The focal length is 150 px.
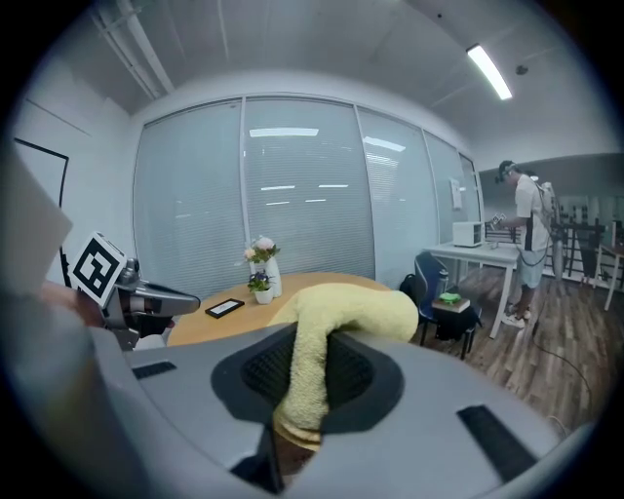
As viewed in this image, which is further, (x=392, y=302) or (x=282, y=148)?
(x=282, y=148)

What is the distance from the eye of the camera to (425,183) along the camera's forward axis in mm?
1516

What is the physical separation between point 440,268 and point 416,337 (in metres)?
0.748

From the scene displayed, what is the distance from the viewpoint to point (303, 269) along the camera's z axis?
1185mm

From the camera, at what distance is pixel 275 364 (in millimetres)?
73

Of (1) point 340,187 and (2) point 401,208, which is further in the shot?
(2) point 401,208

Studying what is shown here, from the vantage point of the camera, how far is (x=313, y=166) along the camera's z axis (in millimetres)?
1131

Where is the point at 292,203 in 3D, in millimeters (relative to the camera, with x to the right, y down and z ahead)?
(-171, -371, 1119)

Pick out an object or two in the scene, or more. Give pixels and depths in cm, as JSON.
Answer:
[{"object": "cloth", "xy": [335, 313], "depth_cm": 9.1}]

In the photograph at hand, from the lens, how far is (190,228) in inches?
35.62

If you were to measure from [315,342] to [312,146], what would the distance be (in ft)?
4.586

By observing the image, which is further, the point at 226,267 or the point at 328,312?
the point at 226,267

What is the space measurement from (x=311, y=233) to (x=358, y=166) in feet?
2.582

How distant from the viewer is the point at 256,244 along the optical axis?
649 millimetres

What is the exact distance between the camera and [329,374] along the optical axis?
0.087 m

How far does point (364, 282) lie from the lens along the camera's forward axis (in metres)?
0.808

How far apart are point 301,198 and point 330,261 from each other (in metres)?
0.574

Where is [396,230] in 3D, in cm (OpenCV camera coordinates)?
(85.3, -20.8, 141.8)
